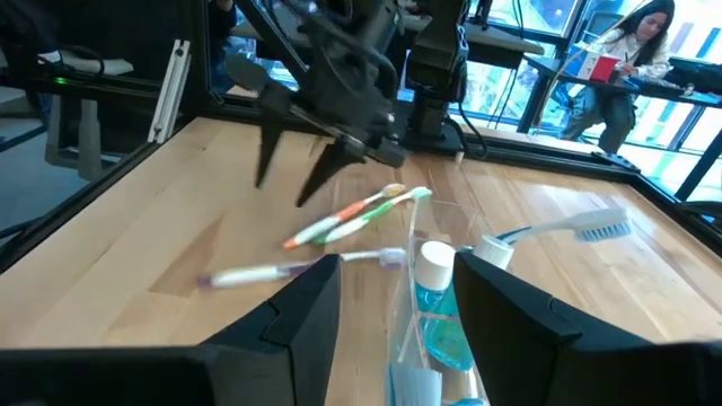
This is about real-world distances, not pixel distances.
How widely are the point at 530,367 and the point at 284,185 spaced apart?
401 mm

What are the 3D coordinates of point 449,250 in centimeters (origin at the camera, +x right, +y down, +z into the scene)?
(4.9, 2.9, 22.1)

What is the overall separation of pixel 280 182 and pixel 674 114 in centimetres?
408.5

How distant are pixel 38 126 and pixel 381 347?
2.42m

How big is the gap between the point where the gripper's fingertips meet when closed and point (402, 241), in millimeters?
278

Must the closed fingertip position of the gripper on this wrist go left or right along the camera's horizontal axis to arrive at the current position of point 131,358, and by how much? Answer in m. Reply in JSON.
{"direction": "left", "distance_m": 0.033}

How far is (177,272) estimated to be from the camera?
0.30 metres

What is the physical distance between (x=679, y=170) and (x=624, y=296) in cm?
379.2

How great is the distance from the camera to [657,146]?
3.40 metres

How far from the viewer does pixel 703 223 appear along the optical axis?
50.6cm

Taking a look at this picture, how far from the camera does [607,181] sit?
62.9 cm

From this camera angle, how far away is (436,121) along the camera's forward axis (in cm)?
58.4

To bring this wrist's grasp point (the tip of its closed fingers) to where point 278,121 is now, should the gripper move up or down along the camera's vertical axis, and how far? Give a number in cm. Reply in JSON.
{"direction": "up", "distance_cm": 8.9}

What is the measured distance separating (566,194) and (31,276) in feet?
2.08

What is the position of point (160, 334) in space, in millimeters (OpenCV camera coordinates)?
(-143, 91, 248)

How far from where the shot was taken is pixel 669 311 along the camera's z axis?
0.36 meters

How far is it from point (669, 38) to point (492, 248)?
119.38 inches

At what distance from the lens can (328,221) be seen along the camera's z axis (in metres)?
0.38

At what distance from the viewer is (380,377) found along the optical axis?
0.25 meters

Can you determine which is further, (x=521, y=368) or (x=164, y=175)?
(x=164, y=175)

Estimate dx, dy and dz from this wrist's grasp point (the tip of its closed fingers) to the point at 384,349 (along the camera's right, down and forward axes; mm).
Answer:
(1, 90, 159)

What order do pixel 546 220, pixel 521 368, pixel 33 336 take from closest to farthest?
1. pixel 521 368
2. pixel 33 336
3. pixel 546 220

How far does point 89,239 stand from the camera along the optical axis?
0.32 m

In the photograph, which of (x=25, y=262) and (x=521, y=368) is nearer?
(x=521, y=368)

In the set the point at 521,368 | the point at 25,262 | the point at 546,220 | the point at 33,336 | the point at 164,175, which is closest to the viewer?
the point at 521,368

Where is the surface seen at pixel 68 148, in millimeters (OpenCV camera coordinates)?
(-881, -159, 1052)

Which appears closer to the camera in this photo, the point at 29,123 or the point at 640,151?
the point at 29,123
